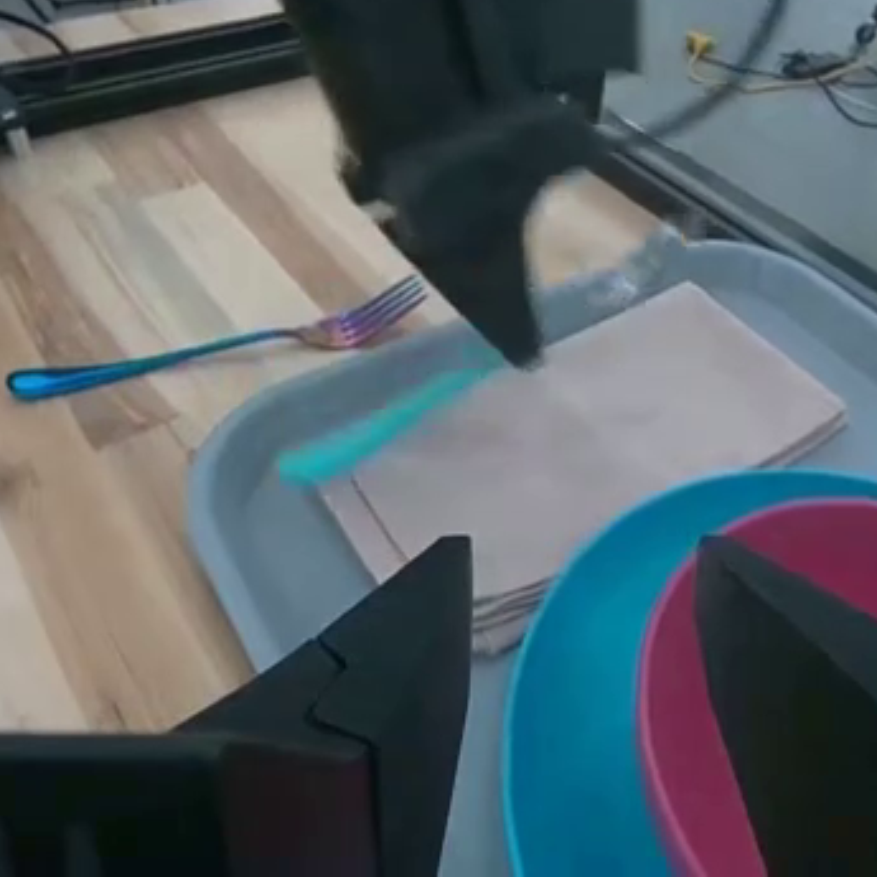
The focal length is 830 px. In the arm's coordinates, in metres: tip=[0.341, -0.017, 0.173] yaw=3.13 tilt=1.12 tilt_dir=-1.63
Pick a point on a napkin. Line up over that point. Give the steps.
Napkin: at (629, 420)
Spot straight below the gripper: below the picture
Error right in the picture ≈ 0.065 m
Error up in the picture ≈ 0.213 m
Picture right, in the arm's axes = (cos(yaw), sin(yaw)) = (cos(3.13), sin(3.13)) = (-1.000, 0.012)
Picture up, in the arm's axes = (-sin(yaw), cos(yaw)) = (-0.012, -1.000)
Move = error right · picture right + error up · picture up = 0.065 · (-1.000, 0.012) + 0.213 · (-0.012, -1.000) = (-0.068, -0.212) m
New position = tip + move = (0.341, -0.017) + (-0.068, -0.212) = (0.273, -0.229) m
Length of the move = √((-0.068)² + (-0.212)²) = 0.223 m
Lined up before moving (within 0.02 m)? 0.223 ≥ 0.02, so no
